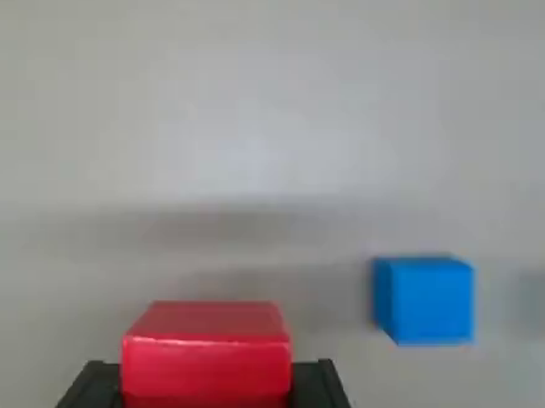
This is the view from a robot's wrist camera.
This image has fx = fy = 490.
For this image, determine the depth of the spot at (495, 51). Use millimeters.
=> 347
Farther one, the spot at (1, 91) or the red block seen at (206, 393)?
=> spot at (1, 91)
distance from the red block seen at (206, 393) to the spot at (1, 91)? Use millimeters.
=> 291
